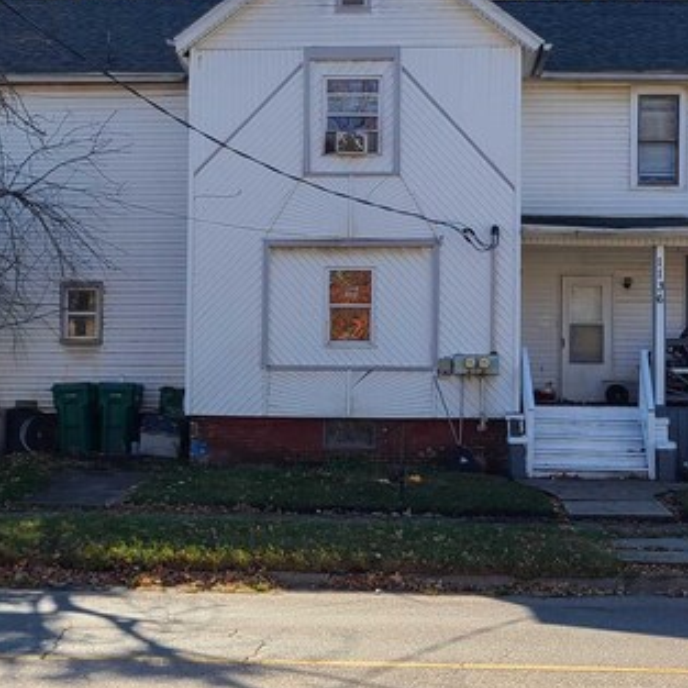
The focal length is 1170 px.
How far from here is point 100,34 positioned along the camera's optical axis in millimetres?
22083

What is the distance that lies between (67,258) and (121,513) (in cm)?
829

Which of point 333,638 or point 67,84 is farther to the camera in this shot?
point 67,84

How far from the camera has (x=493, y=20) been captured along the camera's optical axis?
18532mm

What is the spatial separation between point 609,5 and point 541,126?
3.84 metres

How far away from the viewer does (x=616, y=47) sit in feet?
70.0

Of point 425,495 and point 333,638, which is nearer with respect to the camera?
point 333,638

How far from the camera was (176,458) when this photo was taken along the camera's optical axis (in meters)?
19.6

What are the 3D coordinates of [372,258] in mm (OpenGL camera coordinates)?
(445, 1372, -18782)

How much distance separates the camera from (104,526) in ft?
39.7

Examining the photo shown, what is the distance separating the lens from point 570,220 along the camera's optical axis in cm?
1994

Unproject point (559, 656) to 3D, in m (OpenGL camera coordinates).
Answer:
(1.41, -2.06, -7.79)

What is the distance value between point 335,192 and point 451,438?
4356 millimetres

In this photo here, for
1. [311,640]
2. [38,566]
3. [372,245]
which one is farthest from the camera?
[372,245]

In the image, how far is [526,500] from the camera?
14.9 metres

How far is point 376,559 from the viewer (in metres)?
11.2

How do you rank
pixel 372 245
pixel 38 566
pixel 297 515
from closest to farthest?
pixel 38 566
pixel 297 515
pixel 372 245

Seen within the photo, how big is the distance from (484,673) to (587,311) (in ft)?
47.1

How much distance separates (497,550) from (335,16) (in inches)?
414

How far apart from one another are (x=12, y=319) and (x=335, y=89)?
7.05 metres

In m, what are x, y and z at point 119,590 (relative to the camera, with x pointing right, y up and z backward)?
(-2.00, -2.20, -10.27)

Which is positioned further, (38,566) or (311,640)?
(38,566)

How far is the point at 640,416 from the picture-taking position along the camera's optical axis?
723 inches
